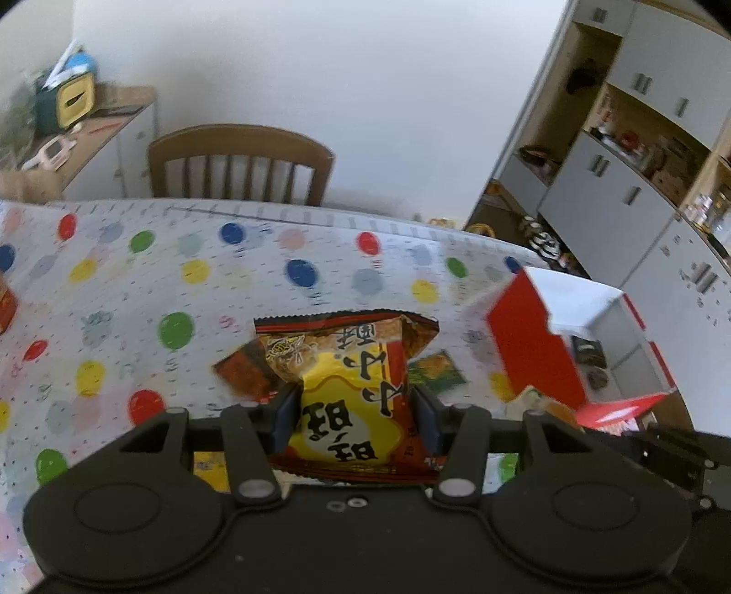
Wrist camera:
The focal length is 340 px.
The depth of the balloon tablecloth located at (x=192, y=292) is 38.1 centimeters.
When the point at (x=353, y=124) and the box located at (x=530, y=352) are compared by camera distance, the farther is the point at (x=353, y=124).
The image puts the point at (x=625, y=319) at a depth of 47.0 centimeters.
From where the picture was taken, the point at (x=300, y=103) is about 93.3 centimeters away.
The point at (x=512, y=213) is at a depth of 260.9 centimeters.
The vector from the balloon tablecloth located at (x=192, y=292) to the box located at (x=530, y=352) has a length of 42.4 centimeters.
